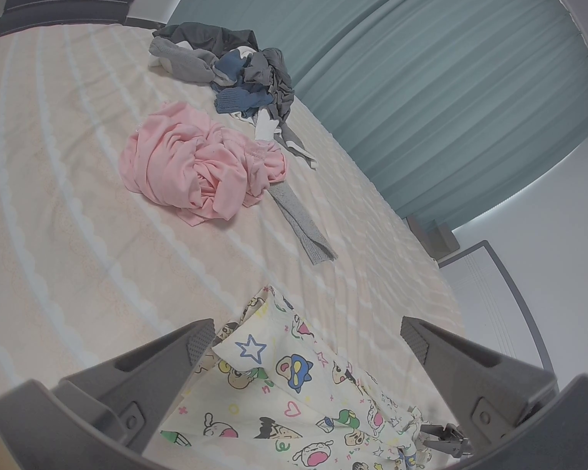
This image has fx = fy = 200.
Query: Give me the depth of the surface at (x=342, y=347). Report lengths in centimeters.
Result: 32.2 centimeters from the camera.
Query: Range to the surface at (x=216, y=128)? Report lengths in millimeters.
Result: About 282 millimeters from the camera.
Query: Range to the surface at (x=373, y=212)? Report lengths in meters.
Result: 0.860 meters, roughly.
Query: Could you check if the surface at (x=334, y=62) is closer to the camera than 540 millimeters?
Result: no
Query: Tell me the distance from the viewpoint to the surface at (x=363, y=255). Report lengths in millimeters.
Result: I'd say 551 millimeters.
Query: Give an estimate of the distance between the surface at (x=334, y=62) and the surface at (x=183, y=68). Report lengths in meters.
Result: Roughly 1.183 meters in a straight line.
